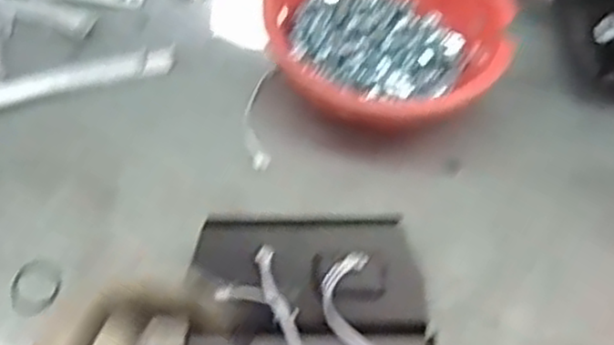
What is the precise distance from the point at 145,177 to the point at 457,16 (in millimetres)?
276

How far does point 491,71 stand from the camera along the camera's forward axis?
51.1 cm

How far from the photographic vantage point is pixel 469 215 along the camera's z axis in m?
0.534

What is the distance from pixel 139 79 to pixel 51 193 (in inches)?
4.61

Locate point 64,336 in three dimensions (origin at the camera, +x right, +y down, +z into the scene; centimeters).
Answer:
(-10.7, 7.1, 31.1)

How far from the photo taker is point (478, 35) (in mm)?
564

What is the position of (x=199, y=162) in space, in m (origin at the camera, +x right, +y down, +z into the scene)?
(-0.081, -0.008, 0.524)

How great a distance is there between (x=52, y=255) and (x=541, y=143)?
14.46 inches

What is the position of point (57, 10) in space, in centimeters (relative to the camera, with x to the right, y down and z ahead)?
(-21.5, -13.9, 58.2)

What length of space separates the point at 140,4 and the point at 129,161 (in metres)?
0.161

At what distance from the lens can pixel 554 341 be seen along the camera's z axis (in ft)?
1.611

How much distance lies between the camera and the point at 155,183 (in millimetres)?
515

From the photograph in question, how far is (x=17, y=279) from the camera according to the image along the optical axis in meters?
0.477

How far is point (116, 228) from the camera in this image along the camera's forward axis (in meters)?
0.499

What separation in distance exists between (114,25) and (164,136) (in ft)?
0.407

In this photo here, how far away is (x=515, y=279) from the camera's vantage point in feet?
1.687

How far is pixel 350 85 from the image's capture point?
21.25 inches

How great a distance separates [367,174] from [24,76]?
0.924ft
